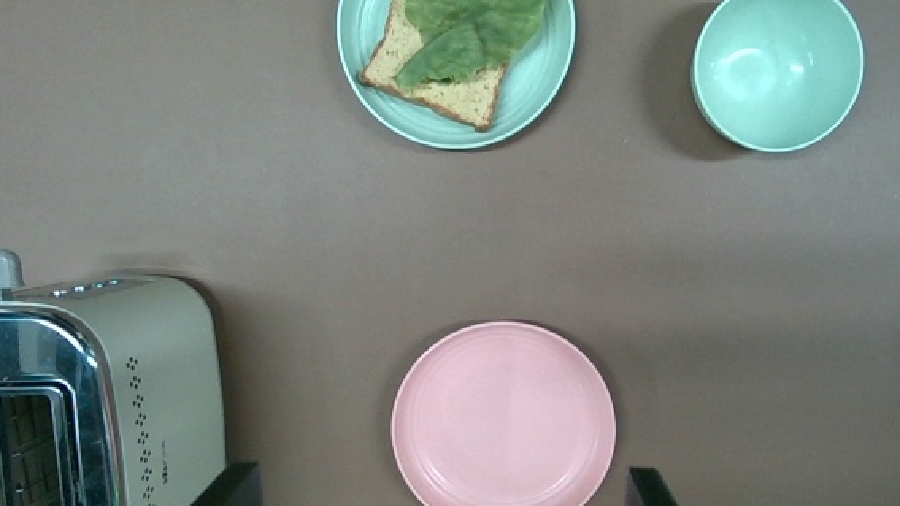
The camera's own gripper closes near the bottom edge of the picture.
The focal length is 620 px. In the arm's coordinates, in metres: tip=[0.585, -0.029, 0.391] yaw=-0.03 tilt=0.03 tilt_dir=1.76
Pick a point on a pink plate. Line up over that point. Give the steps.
Pink plate: at (502, 419)
Spot straight below the gripper: (476, 310)
Gap right in the picture ~ 0.022 m
Gap up in the picture ~ -0.101 m
Picture right, in the arm's axes = (cos(yaw), sin(yaw)) = (cos(-0.03), sin(-0.03)) = (1.000, -0.030)
Picture up, in the arm's axes = (-sin(yaw), cos(yaw)) = (0.030, 1.000)
Move = gap right * picture right + gap up * picture up = 0.022 * (1.000, -0.030) + (-0.101) * (0.030, 1.000) = (0.019, -0.102) m
Target = tip + move = (0.585, -0.029) + (0.019, -0.102) = (0.604, -0.131) m
Length of the move = sqrt(0.019**2 + (-0.102)**2) = 0.104 m
Lined up before the move (within 0.02 m)? 0.104 >= 0.02, so no
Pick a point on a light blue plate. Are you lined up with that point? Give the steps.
Light blue plate: at (537, 72)
Spot straight below the gripper: (476, 310)
Gap right in the picture ~ 0.056 m
Gap up in the picture ~ 0.206 m
Picture right, in the arm's axes = (cos(yaw), sin(yaw)) = (cos(-0.03), sin(-0.03)) = (1.000, -0.030)
Picture up, in the arm's axes = (-sin(yaw), cos(yaw)) = (0.030, 1.000)
Move = gap right * picture right + gap up * picture up = 0.056 * (1.000, -0.030) + 0.206 * (0.030, 1.000) = (0.062, 0.204) m
Target = tip + move = (0.585, -0.029) + (0.062, 0.204) = (0.647, 0.175) m
Length of the move = sqrt(0.062**2 + 0.204**2) = 0.213 m
Lined up (within 0.02 m)? 0.213 >= 0.02, so no
